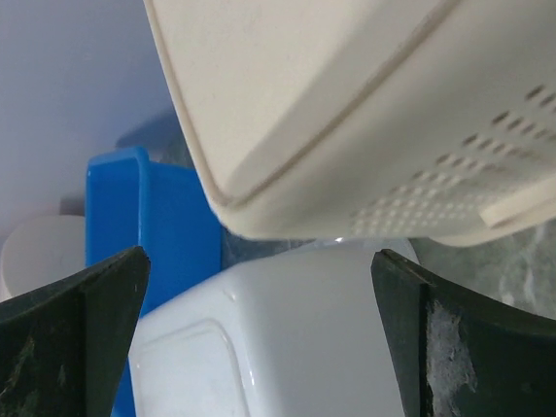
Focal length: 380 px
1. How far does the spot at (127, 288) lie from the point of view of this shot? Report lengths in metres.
0.125 meters
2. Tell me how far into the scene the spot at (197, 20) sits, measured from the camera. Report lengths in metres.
0.185 meters
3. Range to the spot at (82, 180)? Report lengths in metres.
0.775 meters
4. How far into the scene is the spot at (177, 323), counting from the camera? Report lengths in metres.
0.322 meters
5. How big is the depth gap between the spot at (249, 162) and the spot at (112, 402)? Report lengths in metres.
0.035 meters
